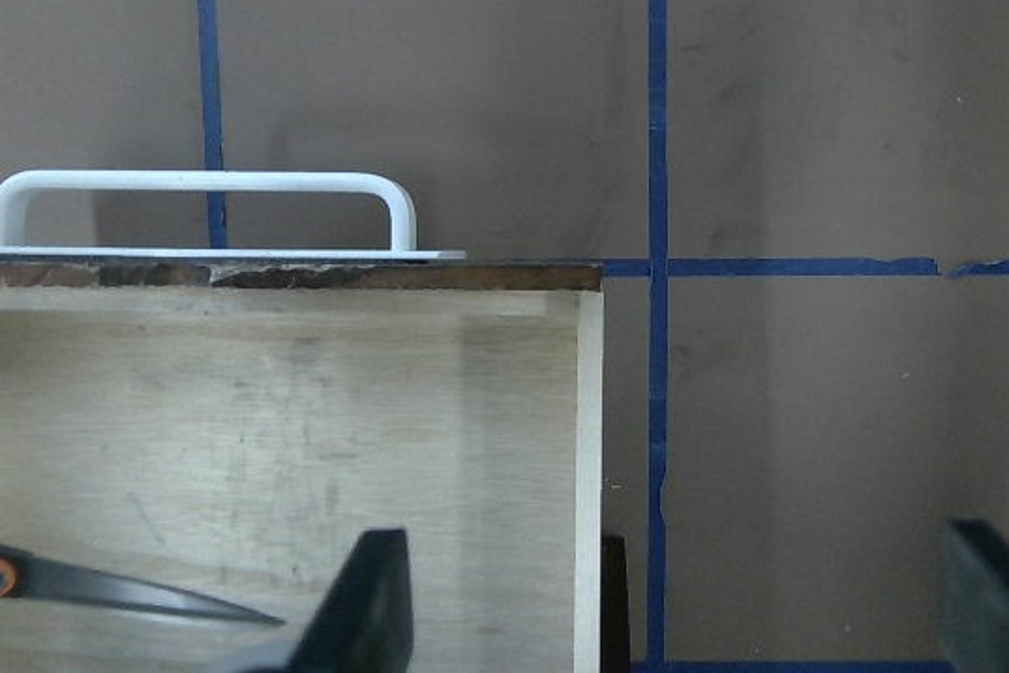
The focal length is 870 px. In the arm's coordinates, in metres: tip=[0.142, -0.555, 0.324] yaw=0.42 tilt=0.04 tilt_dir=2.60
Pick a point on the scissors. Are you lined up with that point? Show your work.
Scissors: at (27, 574)
Where the gripper would land: (640, 291)
Offset right in the picture ≈ -0.270 m
Offset up in the picture ≈ -0.103 m
Picture right, in the arm's axes = (cos(yaw), sin(yaw)) = (cos(0.42), sin(0.42)) = (0.913, 0.408)
Picture up, in the arm's axes = (-sin(yaw), cos(yaw)) = (-0.408, 0.913)
Move = offset right · picture right + offset up · picture up = -0.270 · (0.913, 0.408) + (-0.103) · (-0.408, 0.913) = (-0.204, -0.204) m
Goal = tip + move = (0.142, -0.555) + (-0.204, -0.204) = (-0.062, -0.759) m
Length of the move = √((-0.204)² + (-0.204)²) = 0.288 m
Lined up (within 0.02 m)? 0.288 ≥ 0.02, so no
